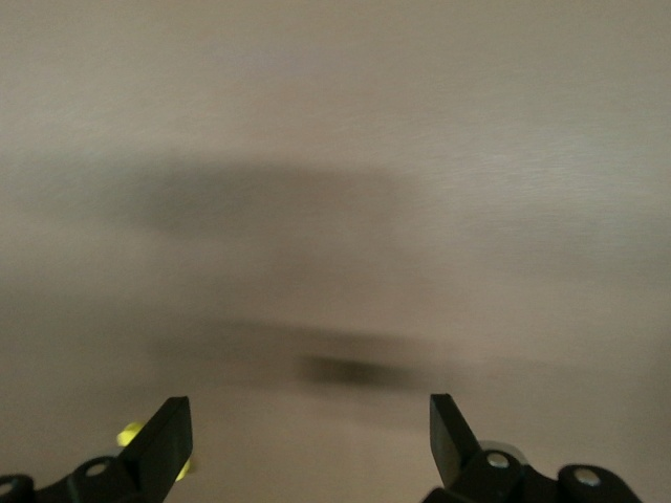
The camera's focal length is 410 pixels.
the spot at pixel (207,332) distance from viewpoint: 0.206 meters
the spot at pixel (169,267) distance from viewpoint: 0.202 meters
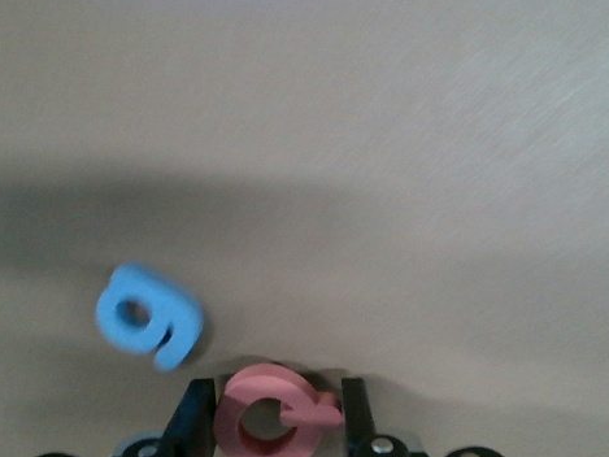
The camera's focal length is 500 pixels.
the spot at pixel (213,22) distance from viewpoint: 0.153 meters
the spot at pixel (586,118) distance from viewpoint: 0.148 meters
